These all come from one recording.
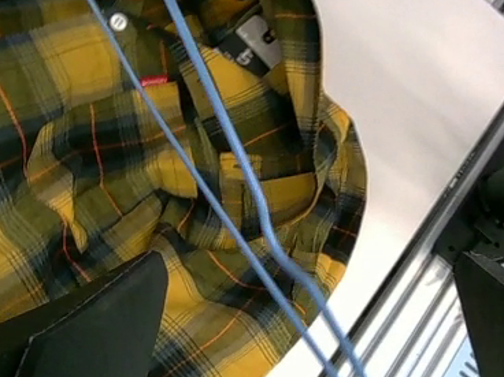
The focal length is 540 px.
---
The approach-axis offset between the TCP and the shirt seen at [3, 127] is two hundred nine millimetres.
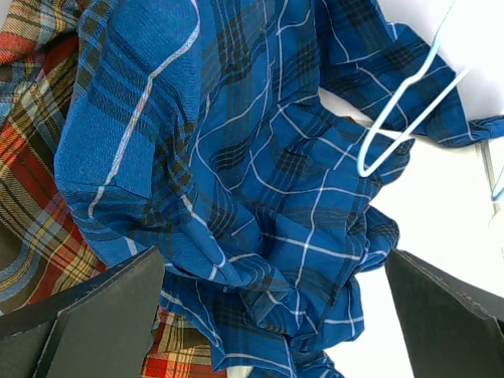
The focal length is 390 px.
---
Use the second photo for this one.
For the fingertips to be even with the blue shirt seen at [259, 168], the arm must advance three hundred two millimetres.
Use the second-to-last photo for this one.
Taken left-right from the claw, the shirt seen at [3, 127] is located two hundred thirty-one millimetres to the left.
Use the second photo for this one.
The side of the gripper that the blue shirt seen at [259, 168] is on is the left.
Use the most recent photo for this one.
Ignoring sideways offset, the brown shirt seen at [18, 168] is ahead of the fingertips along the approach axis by seventy-seven millimetres.
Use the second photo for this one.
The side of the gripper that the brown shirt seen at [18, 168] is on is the left.
